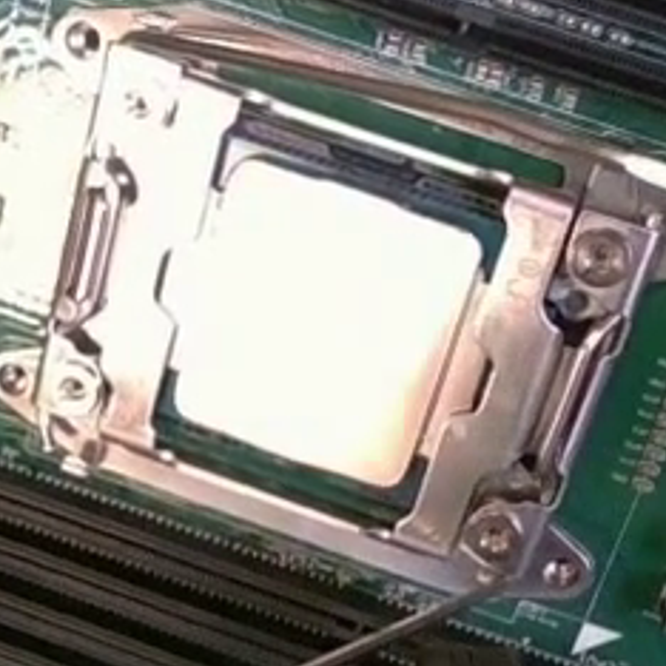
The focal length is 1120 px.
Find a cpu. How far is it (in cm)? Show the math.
Pixel: (325, 328)
Opposite edges: (169, 265), (440, 369)
Apparent span = sqrt((440 - 169)^2 + (369 - 265)^2) = 290 px
Real span: about 4.3 cm
Distance from the camera = focal length * real span / apparent span = 1120 * 4.3 / 290 = 16.6 cm
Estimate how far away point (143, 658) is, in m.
0.192
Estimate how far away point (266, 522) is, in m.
0.183
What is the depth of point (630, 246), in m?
0.155
